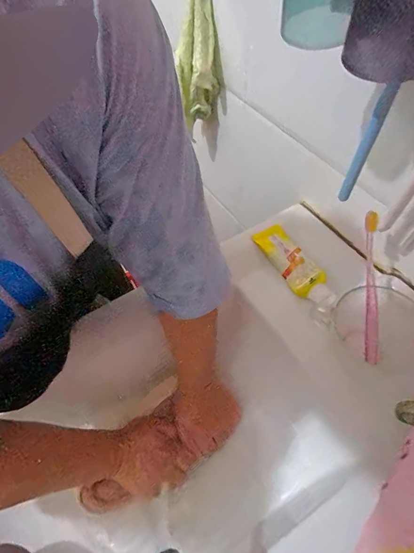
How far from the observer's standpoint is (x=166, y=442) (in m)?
0.45

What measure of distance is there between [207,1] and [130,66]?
446 mm

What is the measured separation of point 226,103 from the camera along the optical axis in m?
0.61

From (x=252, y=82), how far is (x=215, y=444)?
0.55m

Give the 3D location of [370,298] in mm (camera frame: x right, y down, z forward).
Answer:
(199, 26, 395)

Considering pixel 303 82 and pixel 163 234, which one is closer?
pixel 163 234

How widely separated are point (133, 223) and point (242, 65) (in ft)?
1.31

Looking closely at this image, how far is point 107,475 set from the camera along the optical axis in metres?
0.41

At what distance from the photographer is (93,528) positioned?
438 millimetres

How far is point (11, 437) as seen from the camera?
0.35 meters

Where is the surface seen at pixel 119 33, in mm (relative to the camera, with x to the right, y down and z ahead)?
(-49, -136, 182)

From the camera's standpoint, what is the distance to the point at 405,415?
33.9 centimetres

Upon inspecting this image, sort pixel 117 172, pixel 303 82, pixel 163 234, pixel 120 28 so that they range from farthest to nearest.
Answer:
pixel 303 82, pixel 163 234, pixel 117 172, pixel 120 28

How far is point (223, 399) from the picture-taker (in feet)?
1.54

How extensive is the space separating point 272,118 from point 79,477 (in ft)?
1.87

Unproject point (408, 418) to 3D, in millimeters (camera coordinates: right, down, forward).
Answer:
(208, 146, 336)

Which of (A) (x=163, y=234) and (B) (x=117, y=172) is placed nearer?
(B) (x=117, y=172)

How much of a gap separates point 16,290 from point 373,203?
419 mm

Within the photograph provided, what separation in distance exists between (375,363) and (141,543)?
0.39m

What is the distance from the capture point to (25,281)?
0.25 m

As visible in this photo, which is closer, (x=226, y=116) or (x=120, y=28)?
(x=120, y=28)

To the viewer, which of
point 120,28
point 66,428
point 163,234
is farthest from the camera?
point 66,428

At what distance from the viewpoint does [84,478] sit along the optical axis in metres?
0.39
